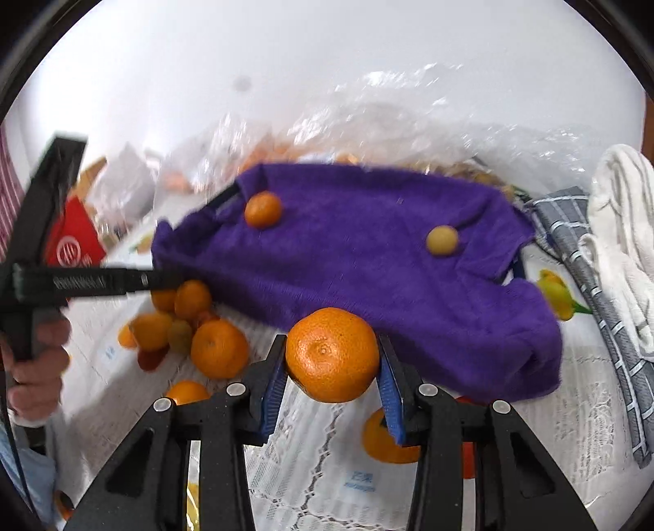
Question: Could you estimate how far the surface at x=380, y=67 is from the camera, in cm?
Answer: 27.2 cm.

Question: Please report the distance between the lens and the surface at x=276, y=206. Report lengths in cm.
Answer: 25.4 cm.

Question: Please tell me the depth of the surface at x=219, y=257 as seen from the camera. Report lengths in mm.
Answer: 238 mm.

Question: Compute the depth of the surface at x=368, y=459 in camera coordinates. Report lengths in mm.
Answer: 111 mm.

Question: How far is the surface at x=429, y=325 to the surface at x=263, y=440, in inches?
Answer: 3.9 in.

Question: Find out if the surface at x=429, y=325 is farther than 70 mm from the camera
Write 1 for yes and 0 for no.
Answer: 1

